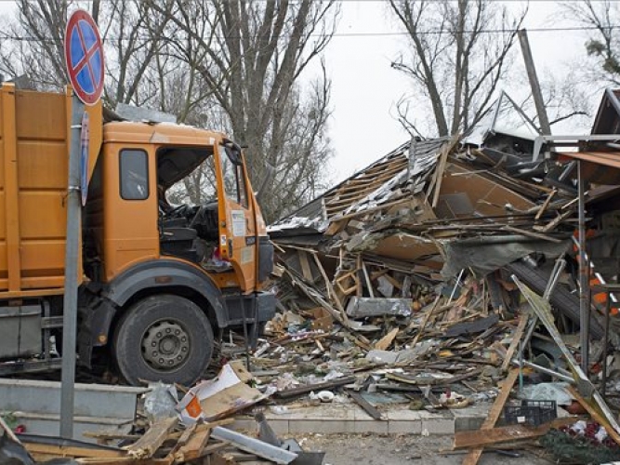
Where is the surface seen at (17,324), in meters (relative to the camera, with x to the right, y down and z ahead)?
(-2.96, 0.93, 5.71)

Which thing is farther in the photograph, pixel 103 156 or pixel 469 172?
pixel 469 172

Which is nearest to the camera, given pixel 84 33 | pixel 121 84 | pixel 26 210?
pixel 84 33

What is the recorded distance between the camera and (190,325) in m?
6.40

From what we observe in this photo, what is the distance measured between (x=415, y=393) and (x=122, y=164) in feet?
13.9

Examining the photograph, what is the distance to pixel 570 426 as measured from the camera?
17.6 feet

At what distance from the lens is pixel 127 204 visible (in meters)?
6.18

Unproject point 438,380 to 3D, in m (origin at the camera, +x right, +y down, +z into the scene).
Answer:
(1.55, 1.79, 6.83)

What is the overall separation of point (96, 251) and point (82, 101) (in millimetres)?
2927

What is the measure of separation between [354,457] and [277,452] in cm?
92

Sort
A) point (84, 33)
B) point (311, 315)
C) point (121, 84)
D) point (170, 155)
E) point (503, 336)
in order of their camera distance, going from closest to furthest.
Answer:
1. point (84, 33)
2. point (170, 155)
3. point (503, 336)
4. point (311, 315)
5. point (121, 84)

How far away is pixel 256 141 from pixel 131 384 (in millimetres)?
14309

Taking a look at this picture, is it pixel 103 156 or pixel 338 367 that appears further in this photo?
pixel 338 367

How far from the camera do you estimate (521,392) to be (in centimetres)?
638

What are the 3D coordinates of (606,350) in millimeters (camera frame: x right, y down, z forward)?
(3134, 1243, 5970)

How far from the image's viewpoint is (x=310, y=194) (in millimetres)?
26281

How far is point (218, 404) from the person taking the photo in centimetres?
584

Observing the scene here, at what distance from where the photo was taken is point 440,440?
557 cm

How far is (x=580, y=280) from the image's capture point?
7075mm

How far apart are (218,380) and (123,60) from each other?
14.1m

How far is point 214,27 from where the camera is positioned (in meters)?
17.3

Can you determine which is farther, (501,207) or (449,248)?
(501,207)

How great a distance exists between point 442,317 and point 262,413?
472 centimetres
